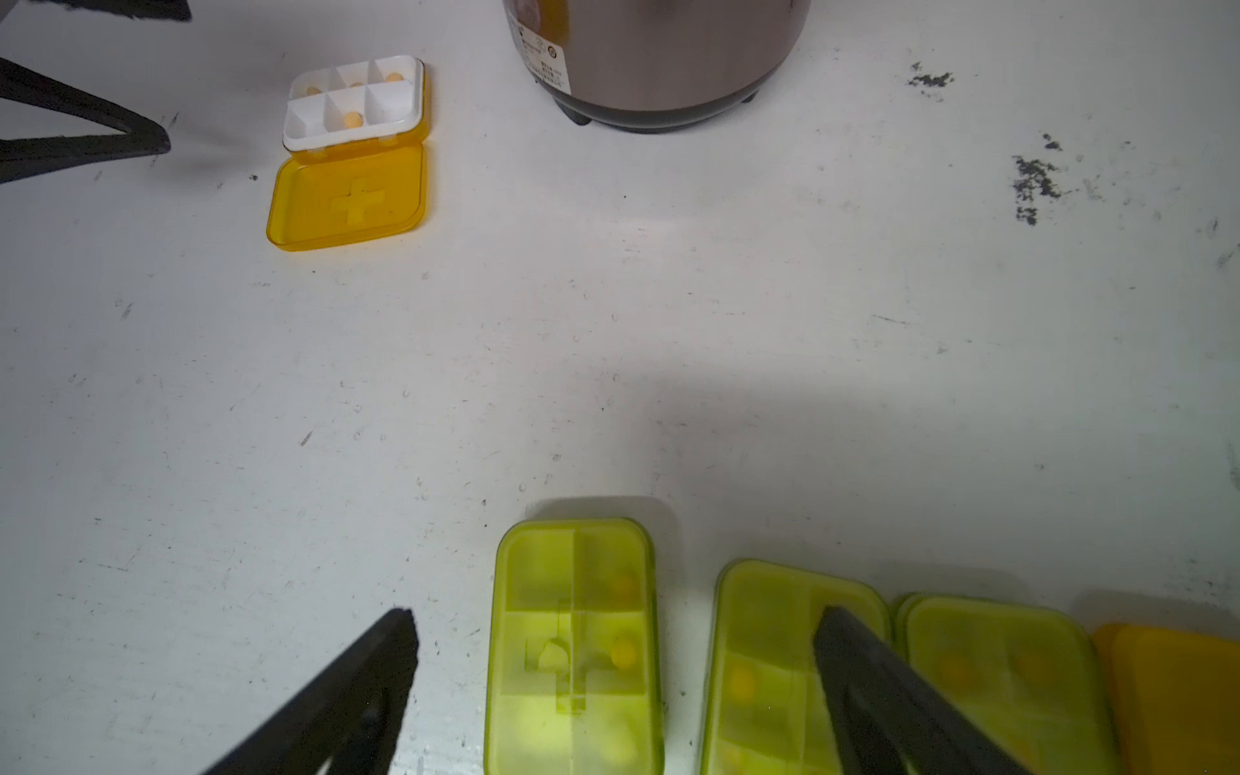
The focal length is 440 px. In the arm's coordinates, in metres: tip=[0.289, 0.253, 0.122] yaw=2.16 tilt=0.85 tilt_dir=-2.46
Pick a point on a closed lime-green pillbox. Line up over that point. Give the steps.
Closed lime-green pillbox: at (575, 644)
Spot straight below the gripper: (641, 601)
Offset right in the image ≈ -0.027 m
Offset up in the image ≈ -0.015 m
Image right, in the arm's axes = (cos(yaw), sin(yaw)) = (cos(2.16), sin(2.16)) = (-0.556, 0.831)
Image up, in the arm's axes = (-sin(yaw), cos(yaw)) = (-0.831, -0.556)
Move = offset right × image right + offset up × image up = -0.027 × (-0.556, 0.831) + (-0.015) × (-0.831, -0.556) = (0.027, -0.014) m
Target = tip + move = (0.289, 0.253) + (0.027, -0.014) = (0.316, 0.239) m
Distance to move = √(0.027² + (-0.014)²) = 0.030 m
Lined up to begin with (within 0.02 m)? 0.030 ≥ 0.02, so no
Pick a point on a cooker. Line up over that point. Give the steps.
Cooker: at (657, 61)
Spot straight below the gripper: (641, 601)
Offset right in the image ≈ 0.015 m
Offset up in the image ≈ 0.233 m
Image right, in the arm's axes = (cos(yaw), sin(yaw)) = (cos(2.16), sin(2.16)) = (-0.556, 0.831)
Image up, in the arm's axes = (-sin(yaw), cos(yaw)) = (-0.831, -0.556)
Move = offset right × image right + offset up × image up = 0.015 × (-0.556, 0.831) + 0.233 × (-0.831, -0.556) = (-0.202, -0.117) m
Target = tip + move = (0.289, 0.253) + (-0.202, -0.117) = (0.087, 0.136) m
Distance to move = √((-0.202)² + (-0.117)²) = 0.233 m
Lined up to begin with (within 0.02 m)? 0.233 ≥ 0.02, so no
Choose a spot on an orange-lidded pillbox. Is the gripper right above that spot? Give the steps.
Orange-lidded pillbox: at (352, 155)
Spot straight below the gripper: (641, 601)
Offset right in the image ≈ -0.191 m
Offset up in the image ≈ 0.253 m
Image right, in the arm's axes = (cos(yaw), sin(yaw)) = (cos(2.16), sin(2.16)) = (-0.556, 0.831)
Image up, in the arm's axes = (-sin(yaw), cos(yaw)) = (-0.831, -0.556)
Move = offset right × image right + offset up × image up = -0.191 × (-0.556, 0.831) + 0.253 × (-0.831, -0.556) = (-0.104, -0.299) m
Target = tip + move = (0.289, 0.253) + (-0.104, -0.299) = (0.185, -0.046) m
Distance to move = √((-0.104)² + (-0.299)²) = 0.317 m
Lined up (within 0.02 m)? 0.317 ≥ 0.02, so no
